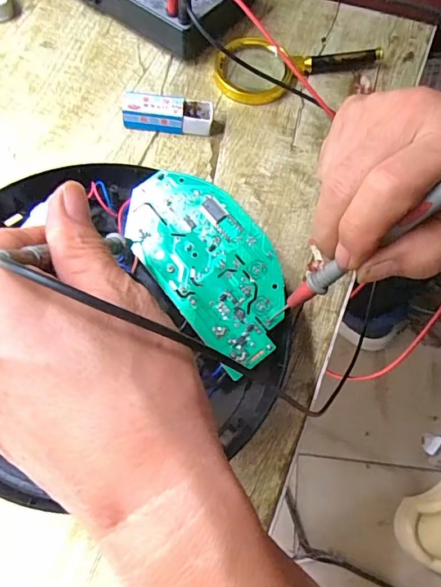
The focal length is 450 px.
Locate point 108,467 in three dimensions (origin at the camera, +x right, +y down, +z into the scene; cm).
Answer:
(-3.4, 5.2, 13.5)

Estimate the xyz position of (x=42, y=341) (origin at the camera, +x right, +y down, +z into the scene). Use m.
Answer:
(-0.056, 0.015, 0.139)

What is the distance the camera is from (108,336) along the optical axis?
0.477ft

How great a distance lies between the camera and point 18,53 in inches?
15.40

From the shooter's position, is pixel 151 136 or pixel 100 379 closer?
pixel 100 379

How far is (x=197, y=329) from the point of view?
0.28 metres

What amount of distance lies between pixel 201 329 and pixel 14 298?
0.484 ft

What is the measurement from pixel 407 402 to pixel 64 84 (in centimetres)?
72.7

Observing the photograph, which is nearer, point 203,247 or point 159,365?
point 159,365

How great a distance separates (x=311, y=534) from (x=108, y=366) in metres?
0.67

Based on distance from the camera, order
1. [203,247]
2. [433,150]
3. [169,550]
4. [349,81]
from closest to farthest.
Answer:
[169,550]
[433,150]
[203,247]
[349,81]

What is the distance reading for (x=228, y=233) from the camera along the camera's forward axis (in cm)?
29.3

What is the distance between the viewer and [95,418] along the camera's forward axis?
136 mm

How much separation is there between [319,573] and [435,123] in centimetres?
70.3

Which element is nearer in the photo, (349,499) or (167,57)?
(167,57)

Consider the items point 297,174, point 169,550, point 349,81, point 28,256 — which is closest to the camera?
point 169,550

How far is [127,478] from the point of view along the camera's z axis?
13.5cm

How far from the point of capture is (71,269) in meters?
0.18

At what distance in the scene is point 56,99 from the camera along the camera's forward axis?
1.241 feet

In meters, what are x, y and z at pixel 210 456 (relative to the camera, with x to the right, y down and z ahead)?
(-0.003, 0.051, 0.143)

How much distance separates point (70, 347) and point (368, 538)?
2.350 ft

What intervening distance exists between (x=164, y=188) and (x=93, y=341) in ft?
0.61

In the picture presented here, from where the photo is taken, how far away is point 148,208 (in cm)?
30.5
